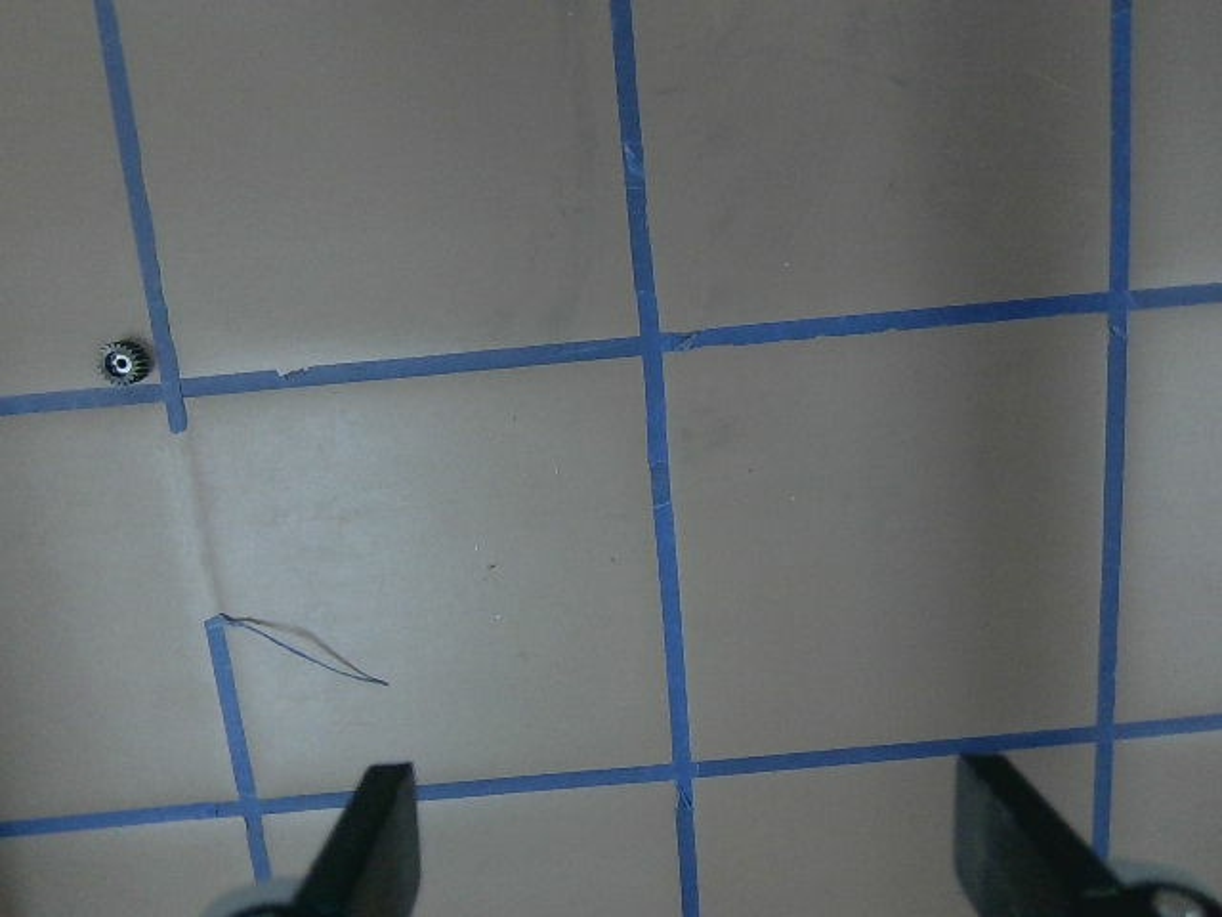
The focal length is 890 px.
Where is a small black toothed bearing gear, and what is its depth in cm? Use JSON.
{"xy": [125, 363], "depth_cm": 44.8}
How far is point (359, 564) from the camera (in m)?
0.477
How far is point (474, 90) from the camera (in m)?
0.428
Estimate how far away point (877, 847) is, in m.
0.515
